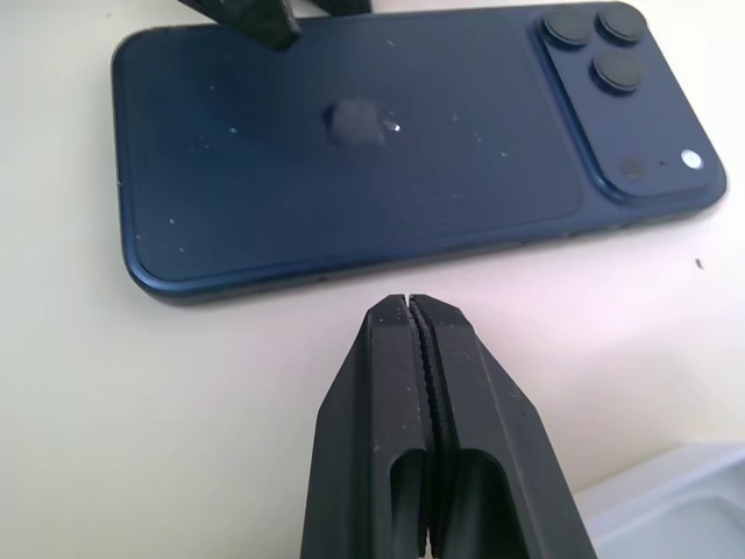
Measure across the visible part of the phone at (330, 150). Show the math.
True span ~ 17.6 cm
Edge pixels: (117, 168), (696, 120)
Span in pixels = sqrt((696 - 117)**2 + (168 - 120)**2) = 581 px
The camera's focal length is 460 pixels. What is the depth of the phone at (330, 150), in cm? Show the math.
Depth = focal length * true span / span in pixels = 460 * 17.6 / 581 = 13.9 cm
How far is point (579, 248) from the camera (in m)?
0.14
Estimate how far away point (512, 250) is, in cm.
13.1
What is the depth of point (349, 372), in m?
0.07
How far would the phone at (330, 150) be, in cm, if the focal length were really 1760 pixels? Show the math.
Depth = focal length * true span / span in pixels = 1760 * 17.6 / 581 = 53.3 cm
